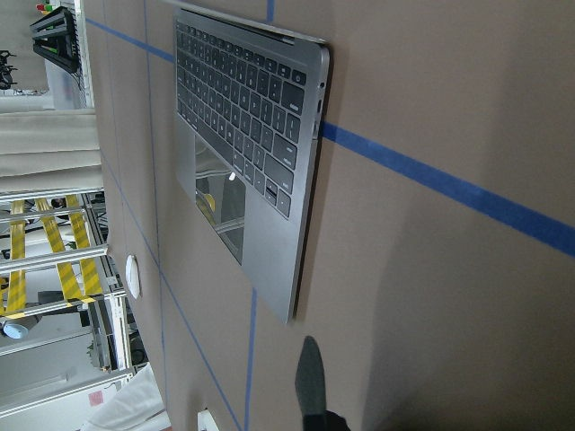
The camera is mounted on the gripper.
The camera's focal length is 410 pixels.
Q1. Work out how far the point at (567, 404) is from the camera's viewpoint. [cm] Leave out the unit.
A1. 15.2

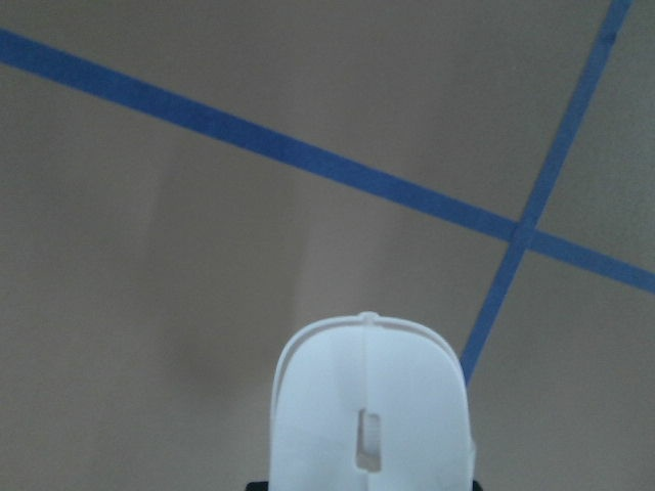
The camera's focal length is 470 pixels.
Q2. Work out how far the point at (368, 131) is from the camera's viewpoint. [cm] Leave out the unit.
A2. 19.9

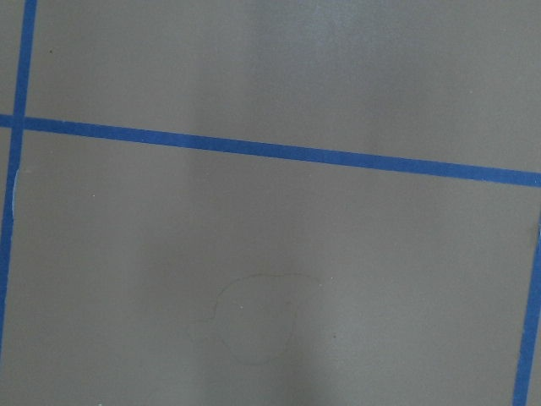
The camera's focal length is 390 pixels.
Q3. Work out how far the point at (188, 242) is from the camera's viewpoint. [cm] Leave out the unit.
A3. 30.0

